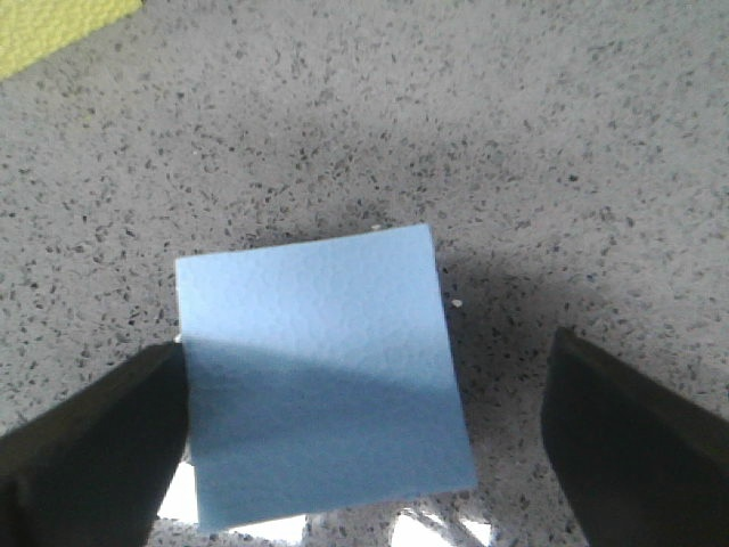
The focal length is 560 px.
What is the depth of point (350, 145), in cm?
19.9
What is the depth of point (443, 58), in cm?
20.7
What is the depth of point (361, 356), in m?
0.125
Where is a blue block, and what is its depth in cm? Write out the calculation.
Location: (325, 403)
Edges: (296, 243), (339, 507)
Span in pixels = √((339 − 296)² + (507 − 243)²) = 267 px
Real span ≈ 5.8 cm
Depth = focal length × real span ÷ span in pixels = 560 × 5.8 ÷ 267 = 12.2 cm
